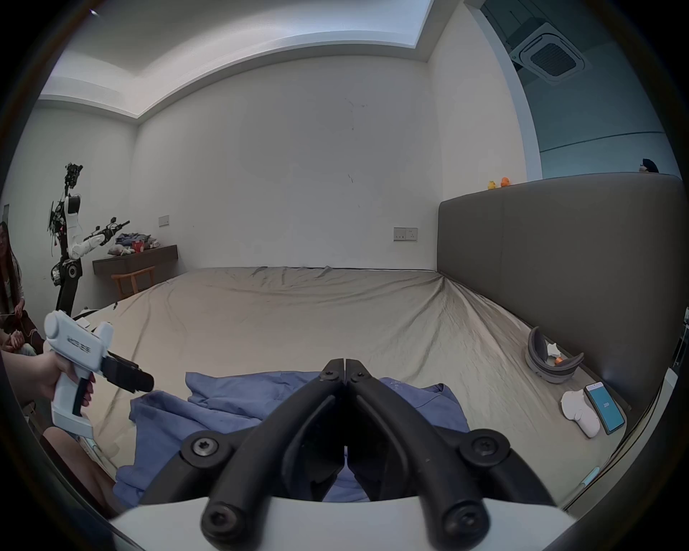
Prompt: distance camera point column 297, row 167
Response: 130 centimetres

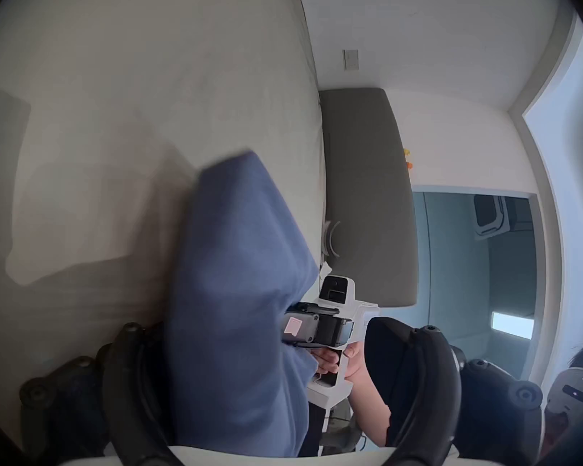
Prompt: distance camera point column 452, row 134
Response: 104 centimetres

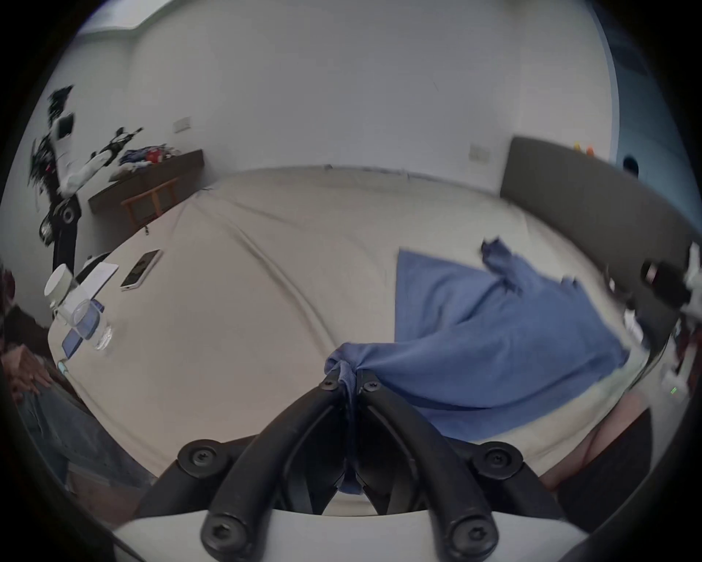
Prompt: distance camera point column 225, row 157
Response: 113 centimetres

